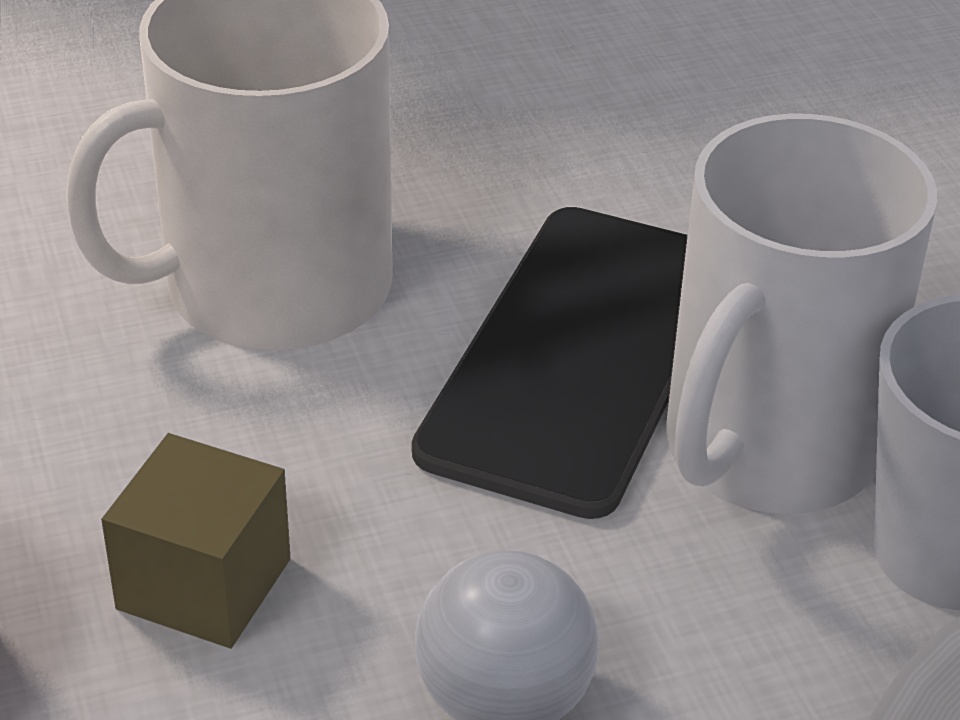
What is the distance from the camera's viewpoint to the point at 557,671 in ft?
1.83

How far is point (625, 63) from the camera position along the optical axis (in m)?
0.87

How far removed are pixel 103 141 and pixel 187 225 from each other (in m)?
0.05

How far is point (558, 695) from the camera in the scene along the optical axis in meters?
0.56

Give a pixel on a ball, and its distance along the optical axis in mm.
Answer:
(506, 639), 555 mm

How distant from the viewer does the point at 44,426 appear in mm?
688

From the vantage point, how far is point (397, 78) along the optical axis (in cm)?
85.7

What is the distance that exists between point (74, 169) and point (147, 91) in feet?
0.12

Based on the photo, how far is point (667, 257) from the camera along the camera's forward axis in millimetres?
753

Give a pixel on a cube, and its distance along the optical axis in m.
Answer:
(198, 539), 0.591 m

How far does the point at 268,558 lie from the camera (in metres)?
0.62

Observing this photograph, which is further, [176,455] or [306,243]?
[306,243]

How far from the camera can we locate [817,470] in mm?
650

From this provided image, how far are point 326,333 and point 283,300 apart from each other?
2.5cm

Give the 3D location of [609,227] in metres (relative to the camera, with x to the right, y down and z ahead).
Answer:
(0.051, -0.052, 0.766)

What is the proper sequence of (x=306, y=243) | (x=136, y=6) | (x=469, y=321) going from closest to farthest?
(x=306, y=243)
(x=469, y=321)
(x=136, y=6)

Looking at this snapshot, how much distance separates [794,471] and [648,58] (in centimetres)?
28.4

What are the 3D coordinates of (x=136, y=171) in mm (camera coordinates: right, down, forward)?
(-141, -78, 802)

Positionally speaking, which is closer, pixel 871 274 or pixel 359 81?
pixel 871 274
